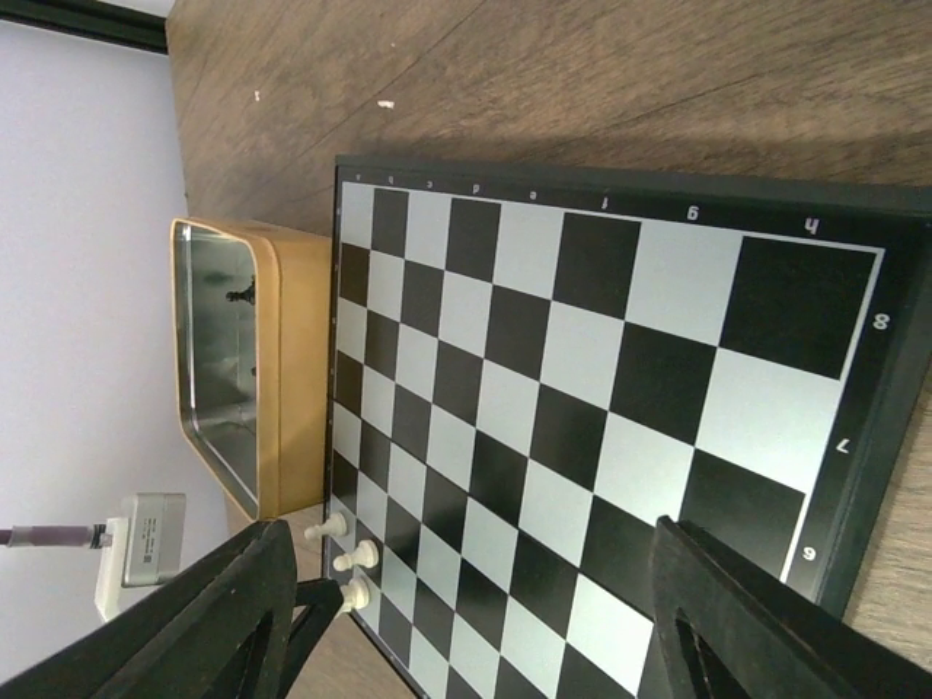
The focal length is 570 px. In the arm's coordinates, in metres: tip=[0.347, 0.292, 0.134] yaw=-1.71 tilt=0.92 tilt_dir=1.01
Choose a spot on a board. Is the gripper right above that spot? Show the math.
Board: pixel (577, 356)
Going straight down, the gripper lands at: (750, 448)
Error right in the picture ~ -0.060 m
Error up in the picture ~ 0.021 m
Picture right, in the arm's axes = (cos(yaw), sin(yaw)) = (cos(-1.71), sin(-1.71)) = (-0.139, -0.990)
Picture up, in the arm's axes = (-sin(yaw), cos(yaw)) = (0.990, -0.139)
Move = error right * picture right + error up * picture up = -0.060 * (-0.139, -0.990) + 0.021 * (0.990, -0.139) = (0.029, 0.056) m
Goal = tip + move = (0.347, 0.292) + (0.029, 0.056) = (0.376, 0.348) m
Length of the move = sqrt(0.029**2 + 0.056**2) = 0.063 m
Lined up (within 0.02 m)? 0.063 >= 0.02, so no
